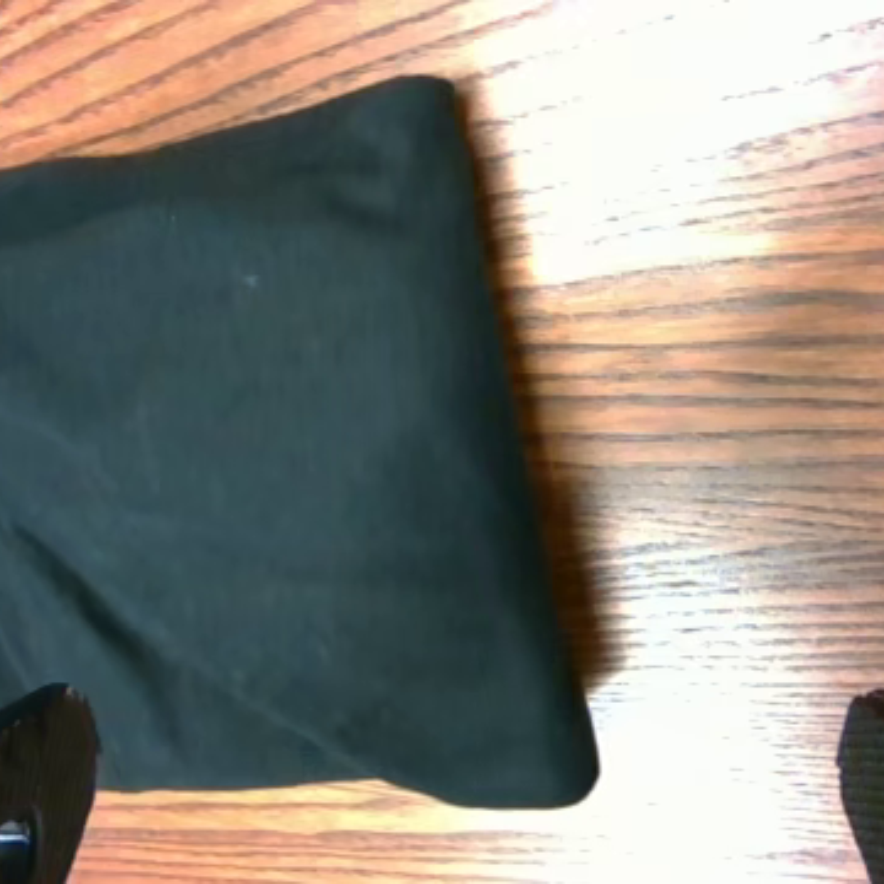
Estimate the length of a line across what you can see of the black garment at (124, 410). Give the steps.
Real size: about 19.3 cm
Opposite edges: (112, 157), (142, 788)
Size in pixels = sqrt((142 - 112)^2 + (788 - 157)^2) = 632 px
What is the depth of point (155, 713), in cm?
24.4
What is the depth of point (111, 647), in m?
0.242
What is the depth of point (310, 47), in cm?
18.5
